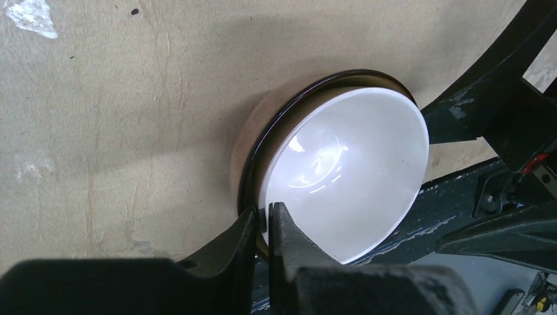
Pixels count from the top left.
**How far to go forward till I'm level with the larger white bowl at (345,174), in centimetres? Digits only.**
5

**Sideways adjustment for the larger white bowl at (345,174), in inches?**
right by 2

